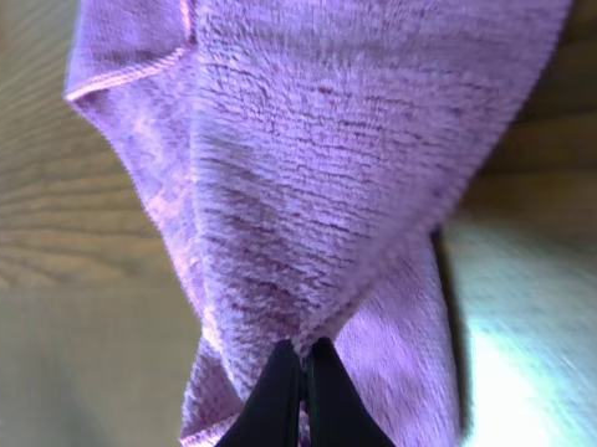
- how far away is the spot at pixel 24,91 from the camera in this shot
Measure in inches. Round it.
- Around 10 inches.
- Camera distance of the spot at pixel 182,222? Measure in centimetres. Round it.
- About 18 centimetres from the camera.
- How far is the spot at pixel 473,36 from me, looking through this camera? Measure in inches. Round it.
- Depth: 4 inches.
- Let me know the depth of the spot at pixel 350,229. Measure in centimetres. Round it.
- 13 centimetres from the camera.
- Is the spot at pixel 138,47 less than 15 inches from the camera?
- yep
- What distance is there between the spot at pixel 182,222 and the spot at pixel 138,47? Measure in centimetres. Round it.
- Estimated: 8 centimetres.
